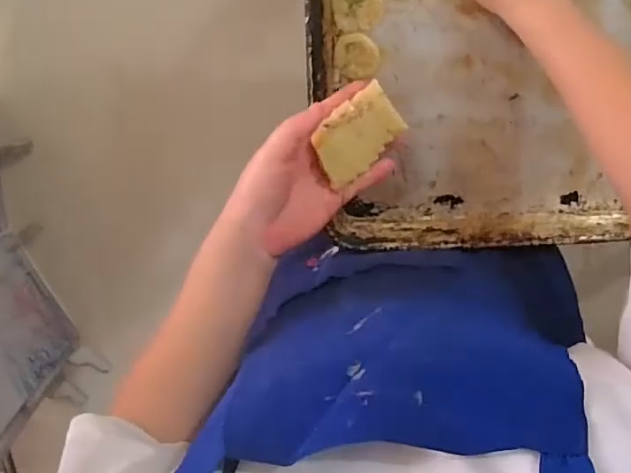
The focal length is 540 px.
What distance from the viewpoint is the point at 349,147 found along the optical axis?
1.405 feet

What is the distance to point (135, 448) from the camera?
353mm

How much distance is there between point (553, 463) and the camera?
0.639ft

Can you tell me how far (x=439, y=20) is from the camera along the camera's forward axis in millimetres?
468

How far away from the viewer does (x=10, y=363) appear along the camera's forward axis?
49.76 inches

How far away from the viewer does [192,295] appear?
402 mm

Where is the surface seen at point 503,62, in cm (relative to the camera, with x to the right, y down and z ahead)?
(17.9, -16.6, 47.9)

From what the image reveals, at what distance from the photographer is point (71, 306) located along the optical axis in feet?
4.977

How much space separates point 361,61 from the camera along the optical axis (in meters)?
0.486

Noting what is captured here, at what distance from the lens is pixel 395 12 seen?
1.536 feet
